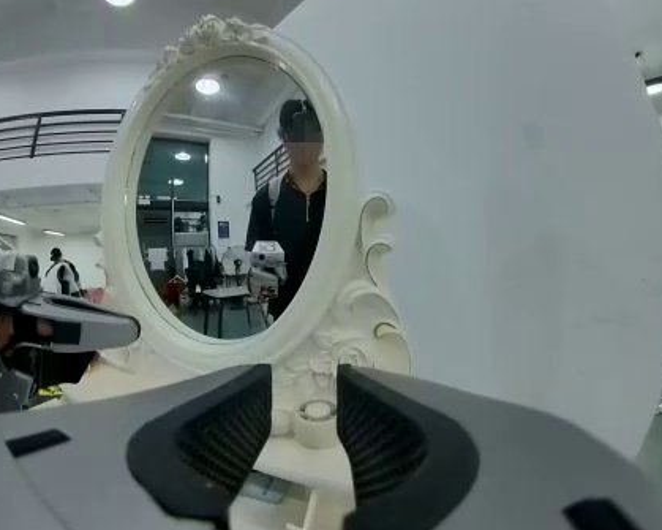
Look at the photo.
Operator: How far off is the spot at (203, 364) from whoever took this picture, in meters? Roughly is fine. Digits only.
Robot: 0.36
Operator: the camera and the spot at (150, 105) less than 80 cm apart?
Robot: yes
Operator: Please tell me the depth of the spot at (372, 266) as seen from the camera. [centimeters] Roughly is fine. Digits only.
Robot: 32
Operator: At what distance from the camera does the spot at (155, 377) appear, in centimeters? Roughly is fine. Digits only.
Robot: 40
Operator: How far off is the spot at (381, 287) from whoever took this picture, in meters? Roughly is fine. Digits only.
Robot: 0.32
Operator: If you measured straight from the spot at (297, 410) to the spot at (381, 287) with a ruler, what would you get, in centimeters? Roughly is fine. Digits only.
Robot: 20
